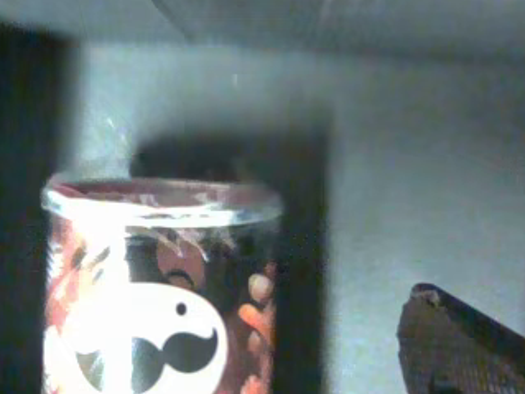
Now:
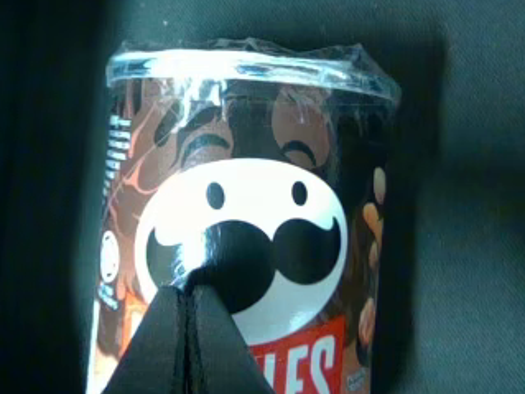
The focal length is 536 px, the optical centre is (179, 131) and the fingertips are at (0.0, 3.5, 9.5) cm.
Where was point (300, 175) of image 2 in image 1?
[181, 296]
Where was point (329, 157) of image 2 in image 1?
[205, 278]
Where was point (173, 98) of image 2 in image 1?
[81, 237]
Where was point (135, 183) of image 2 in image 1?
[61, 298]
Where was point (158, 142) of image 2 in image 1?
[75, 268]
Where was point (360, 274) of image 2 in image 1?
[239, 361]
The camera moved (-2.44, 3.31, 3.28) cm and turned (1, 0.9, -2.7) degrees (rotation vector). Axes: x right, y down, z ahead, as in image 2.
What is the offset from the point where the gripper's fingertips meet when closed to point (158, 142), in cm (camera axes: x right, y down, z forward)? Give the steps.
Same point in image 1: (75, 268)
Lens distortion: small
With the camera's turn undone = (75, 268) rotated by (-1, -0.9, 2.7) degrees = (59, 273)
Parallax in y = 273 − 142 = 131 px
Pixels from centre = 273 − 131 = 142 px
Depth = (focal length × move down − pixels from centre × move ahead) ÷ parallax = (536 × 3.31 − 142 × 3.28) ÷ 131 = (1774.16 − 465.76) ÷ 131 = 1308.4 ÷ 131 = 10.0 cm
Right of the camera = (x − centre x) × depth ÷ focal length = (158 − 179) × 10.0 ÷ 536 = -0.4 cm
Down from the camera = (y − centre y) × depth ÷ focal length = (142 − 131) × 10.0 ÷ 536 = 0.2 cm
Offset = (right, down, depth) − fingertips = (-0.4, 0.2, 10.0) − (0.0, 3.5, 9.5) = (-0.4, -3.3, 0.5) cm
Between the fingers? no
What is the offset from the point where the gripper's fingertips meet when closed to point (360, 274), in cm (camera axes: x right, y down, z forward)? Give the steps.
Same point in image 1: (239, 361)
Lens distortion: small
With the camera's turn undone = (239, 361) rotated by (-1, -0.9, 2.7) degrees = (220, 374)
Parallax in x = 220 − 360 = -140 px
Pixels from centre = 220 − 179 = 41 px
Depth = (focal length × move right − pixels from centre × move ahead) ÷ parallax = (536 × (-2.44) − 41 × 3.28) ÷ (-140) = (-1307.84 − 134.48) ÷ (-140) = -1442.32 ÷ (-140) = 10.3 cm
Right of the camera = (x − centre x) × depth ÷ focal length = (360 − 179) × 10.3 ÷ 536 = 3.5 cm
Down from the camera = (y − centre y) × depth ÷ focal length = (274 − 131) × 10.3 ÷ 536 = 2.7 cm
Offset = (right, down, depth) − fingertips = (3.5, 2.7, 10.3) − (0.0, 3.5, 9.5) = (3.5, -0.8, 0.8) cm
Between the fingers? maybe
